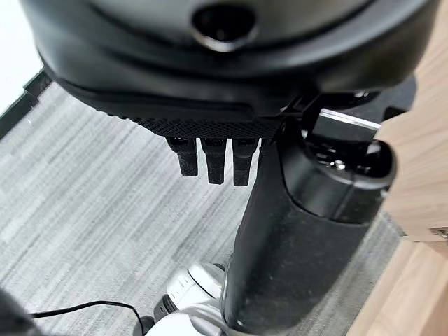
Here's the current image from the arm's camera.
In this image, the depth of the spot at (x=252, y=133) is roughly 82 mm.
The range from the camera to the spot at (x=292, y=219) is 60 mm.
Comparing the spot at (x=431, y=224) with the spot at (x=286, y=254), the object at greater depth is the spot at (x=431, y=224).
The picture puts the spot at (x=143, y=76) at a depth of 50 mm.
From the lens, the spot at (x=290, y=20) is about 41 mm away.
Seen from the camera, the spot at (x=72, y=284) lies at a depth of 566 mm.
